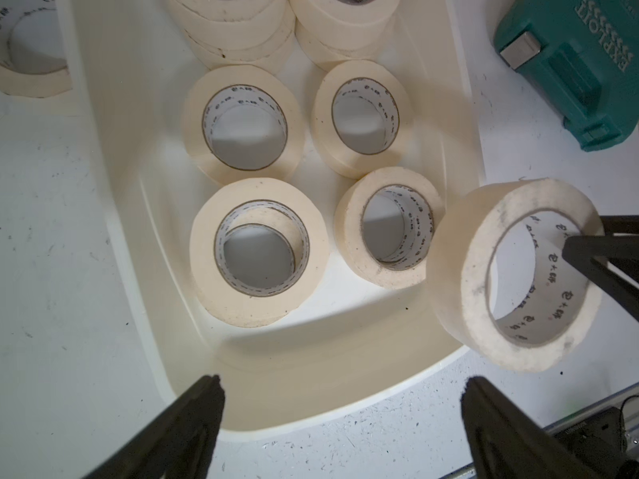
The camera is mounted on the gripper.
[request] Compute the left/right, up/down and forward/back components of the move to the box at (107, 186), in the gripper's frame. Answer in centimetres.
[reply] Left 16.7 cm; up 3.3 cm; forward 12.1 cm
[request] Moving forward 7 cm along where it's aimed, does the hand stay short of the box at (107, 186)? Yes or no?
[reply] Yes
